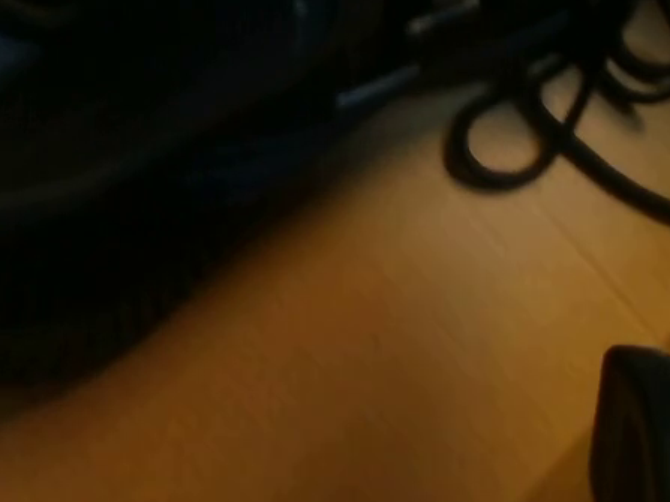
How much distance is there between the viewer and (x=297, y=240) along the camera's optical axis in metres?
0.242

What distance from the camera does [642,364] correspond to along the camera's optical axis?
0.106m

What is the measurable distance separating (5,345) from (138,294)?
3.2 cm

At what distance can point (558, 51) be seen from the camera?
0.880 ft

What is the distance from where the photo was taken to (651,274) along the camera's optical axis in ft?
0.866

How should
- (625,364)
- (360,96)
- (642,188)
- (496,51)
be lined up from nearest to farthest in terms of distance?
(625,364)
(360,96)
(496,51)
(642,188)

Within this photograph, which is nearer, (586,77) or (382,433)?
(382,433)

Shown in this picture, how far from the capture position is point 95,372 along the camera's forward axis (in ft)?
0.727

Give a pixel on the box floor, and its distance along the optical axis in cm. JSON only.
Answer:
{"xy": [351, 376], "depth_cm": 23.6}

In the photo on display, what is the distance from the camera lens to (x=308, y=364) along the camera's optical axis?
23.4 cm

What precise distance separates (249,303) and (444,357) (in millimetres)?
54

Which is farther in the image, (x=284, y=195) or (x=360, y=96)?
(x=284, y=195)

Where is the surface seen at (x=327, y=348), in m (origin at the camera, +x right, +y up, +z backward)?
(-0.002, -0.025, -0.236)

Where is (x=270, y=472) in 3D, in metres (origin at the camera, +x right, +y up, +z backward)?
(-0.016, -0.055, -0.225)

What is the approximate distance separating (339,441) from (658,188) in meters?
0.123

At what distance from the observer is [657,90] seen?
0.914 ft

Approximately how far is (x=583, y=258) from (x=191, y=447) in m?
0.121

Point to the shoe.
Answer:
(155,80)

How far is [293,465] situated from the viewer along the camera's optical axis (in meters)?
0.227
